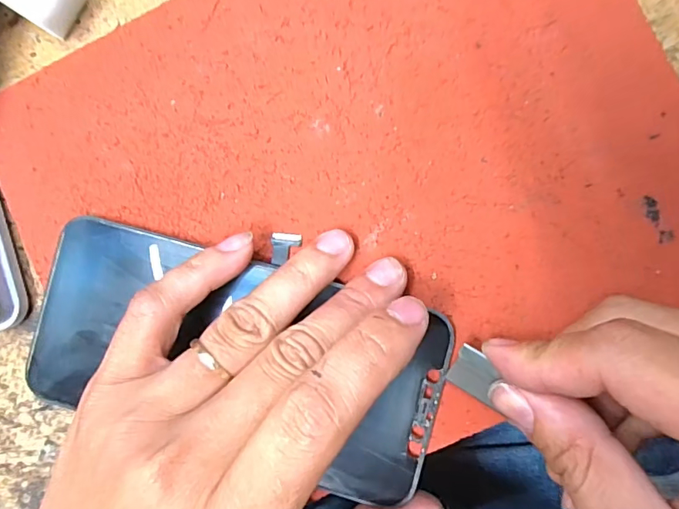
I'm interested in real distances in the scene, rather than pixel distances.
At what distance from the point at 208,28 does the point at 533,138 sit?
134 millimetres

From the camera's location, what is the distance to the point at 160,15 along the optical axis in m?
0.189

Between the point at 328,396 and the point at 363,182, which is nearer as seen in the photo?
the point at 328,396

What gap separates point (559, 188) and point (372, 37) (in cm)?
9.1

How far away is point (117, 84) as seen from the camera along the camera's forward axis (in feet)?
0.626

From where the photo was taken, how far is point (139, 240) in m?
0.189

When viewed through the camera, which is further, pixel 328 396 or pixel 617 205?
pixel 617 205

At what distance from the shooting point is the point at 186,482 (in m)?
0.131

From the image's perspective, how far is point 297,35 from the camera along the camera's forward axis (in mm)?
187

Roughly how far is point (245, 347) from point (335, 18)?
13.0 centimetres

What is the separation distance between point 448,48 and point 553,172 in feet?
0.201

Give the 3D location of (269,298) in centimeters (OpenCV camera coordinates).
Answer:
(-2.4, 1.5, 16.2)

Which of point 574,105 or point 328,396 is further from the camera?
point 574,105

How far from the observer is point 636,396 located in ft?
0.404

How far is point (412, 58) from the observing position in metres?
0.184

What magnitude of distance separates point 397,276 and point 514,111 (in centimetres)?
7.7

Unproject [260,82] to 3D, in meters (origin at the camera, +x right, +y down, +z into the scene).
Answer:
(-0.032, -0.068, 0.188)

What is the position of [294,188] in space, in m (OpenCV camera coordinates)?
(-0.018, -0.026, 0.188)

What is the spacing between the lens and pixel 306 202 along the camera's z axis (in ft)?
0.616

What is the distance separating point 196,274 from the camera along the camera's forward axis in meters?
0.161

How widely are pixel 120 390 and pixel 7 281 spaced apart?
0.266ft
